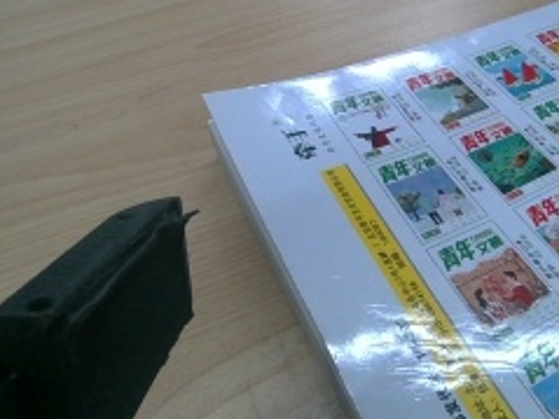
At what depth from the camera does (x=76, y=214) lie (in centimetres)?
20.1

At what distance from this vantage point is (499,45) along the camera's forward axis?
203 mm

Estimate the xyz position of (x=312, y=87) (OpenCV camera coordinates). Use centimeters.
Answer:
(1.3, -4.7, 19.3)

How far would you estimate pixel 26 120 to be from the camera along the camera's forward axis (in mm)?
240

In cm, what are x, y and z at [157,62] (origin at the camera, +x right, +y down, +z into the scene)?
(-5.8, -7.2, 25.5)

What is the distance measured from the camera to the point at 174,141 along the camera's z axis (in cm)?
21.8

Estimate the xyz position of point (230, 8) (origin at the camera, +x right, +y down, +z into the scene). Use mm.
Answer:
(-26, -109, 278)

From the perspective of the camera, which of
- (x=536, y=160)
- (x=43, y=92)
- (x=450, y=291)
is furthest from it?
(x=43, y=92)

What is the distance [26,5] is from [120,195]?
6.69 inches

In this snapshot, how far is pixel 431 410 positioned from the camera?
12.0cm

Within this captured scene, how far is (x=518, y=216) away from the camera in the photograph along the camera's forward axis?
0.15 metres

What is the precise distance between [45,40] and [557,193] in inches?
10.14

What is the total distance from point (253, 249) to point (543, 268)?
94mm

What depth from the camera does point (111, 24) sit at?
282 mm

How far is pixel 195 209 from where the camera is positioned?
7.64 inches

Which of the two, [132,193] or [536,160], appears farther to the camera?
[132,193]

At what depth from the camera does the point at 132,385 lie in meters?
0.08

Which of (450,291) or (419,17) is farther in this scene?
(419,17)

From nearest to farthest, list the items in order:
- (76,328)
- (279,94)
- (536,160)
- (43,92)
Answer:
(76,328) < (536,160) < (279,94) < (43,92)

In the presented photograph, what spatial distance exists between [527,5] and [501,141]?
12.6 cm

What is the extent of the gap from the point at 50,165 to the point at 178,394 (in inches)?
4.59

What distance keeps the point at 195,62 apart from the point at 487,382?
19.5cm

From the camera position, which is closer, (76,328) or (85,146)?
(76,328)
